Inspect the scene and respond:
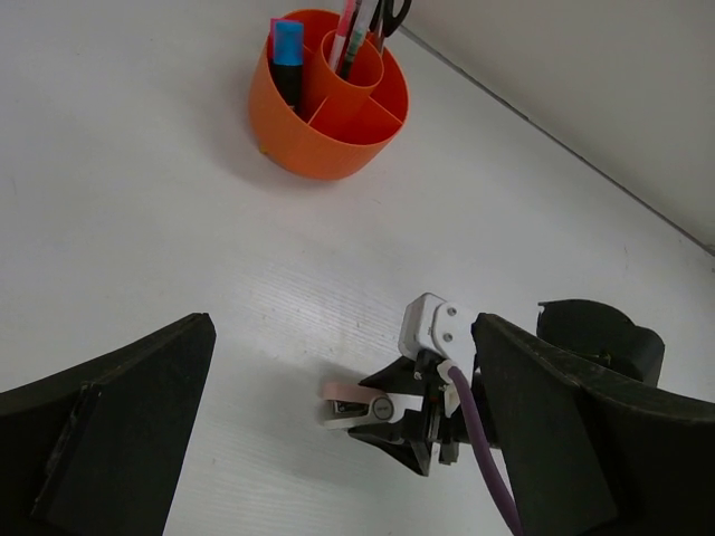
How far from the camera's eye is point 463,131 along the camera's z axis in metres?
0.606

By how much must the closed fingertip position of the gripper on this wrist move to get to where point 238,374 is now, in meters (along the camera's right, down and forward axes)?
(-0.102, 0.072, 0.235)

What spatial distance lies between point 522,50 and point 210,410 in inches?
24.14

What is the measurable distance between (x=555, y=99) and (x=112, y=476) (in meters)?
0.744

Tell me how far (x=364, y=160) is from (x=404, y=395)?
0.785 ft

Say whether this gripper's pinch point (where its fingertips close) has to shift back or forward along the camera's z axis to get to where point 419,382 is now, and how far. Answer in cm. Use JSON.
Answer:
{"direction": "forward", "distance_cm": 23.3}

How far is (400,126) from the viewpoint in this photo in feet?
1.391

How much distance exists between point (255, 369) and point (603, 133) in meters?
0.650

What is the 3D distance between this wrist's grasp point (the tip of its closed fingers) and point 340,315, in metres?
0.297

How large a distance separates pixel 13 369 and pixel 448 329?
31.3 centimetres

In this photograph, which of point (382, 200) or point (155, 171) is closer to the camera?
point (155, 171)

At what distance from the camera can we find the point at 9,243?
13.17 inches

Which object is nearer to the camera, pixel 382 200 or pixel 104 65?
pixel 104 65

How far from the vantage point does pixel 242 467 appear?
0.366 meters

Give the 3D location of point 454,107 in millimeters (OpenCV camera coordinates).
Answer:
(131, -234, 613)

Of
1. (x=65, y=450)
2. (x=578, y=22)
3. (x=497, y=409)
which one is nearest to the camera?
(x=65, y=450)

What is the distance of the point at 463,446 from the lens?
468mm

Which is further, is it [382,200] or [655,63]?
[655,63]

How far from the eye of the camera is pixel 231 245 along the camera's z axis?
0.414m

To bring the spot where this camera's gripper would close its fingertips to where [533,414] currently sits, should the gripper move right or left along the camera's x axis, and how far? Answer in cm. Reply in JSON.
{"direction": "right", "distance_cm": 4.6}

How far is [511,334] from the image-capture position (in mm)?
119

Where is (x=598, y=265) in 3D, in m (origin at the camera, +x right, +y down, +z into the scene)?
(0.362, -0.014, 0.661)

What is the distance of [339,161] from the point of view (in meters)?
0.418

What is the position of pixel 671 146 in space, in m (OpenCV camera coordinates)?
(0.489, -0.200, 0.679)

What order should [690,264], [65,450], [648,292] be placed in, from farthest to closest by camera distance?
[690,264] → [648,292] → [65,450]

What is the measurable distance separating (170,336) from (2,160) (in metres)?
0.346

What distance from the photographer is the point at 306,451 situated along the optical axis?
0.393 metres
